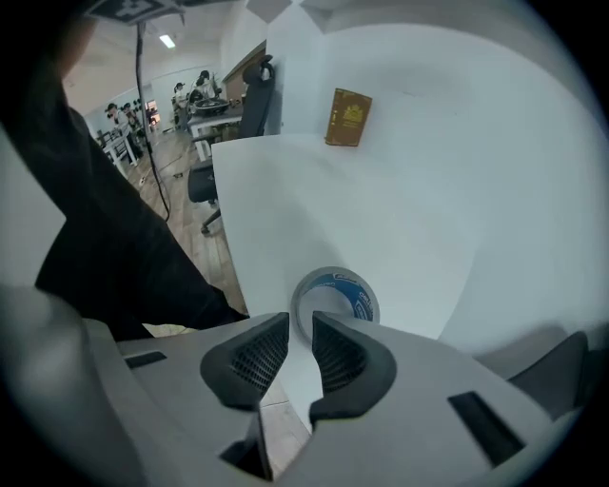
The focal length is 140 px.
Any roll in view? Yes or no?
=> Yes
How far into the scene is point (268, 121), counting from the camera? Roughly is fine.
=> 31 inches
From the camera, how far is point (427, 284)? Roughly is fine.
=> 8 inches
